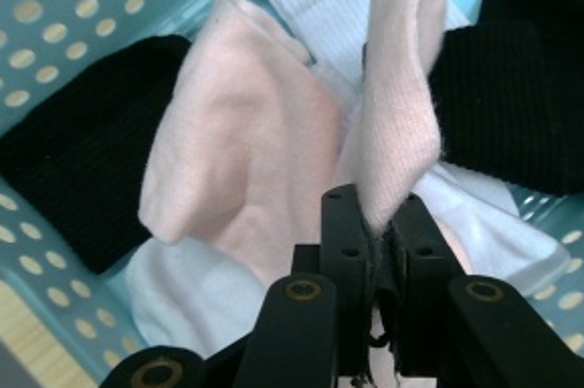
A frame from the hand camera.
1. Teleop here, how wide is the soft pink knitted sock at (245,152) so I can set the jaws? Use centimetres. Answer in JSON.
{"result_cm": 5.8}
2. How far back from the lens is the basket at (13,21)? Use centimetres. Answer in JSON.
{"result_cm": 14.4}
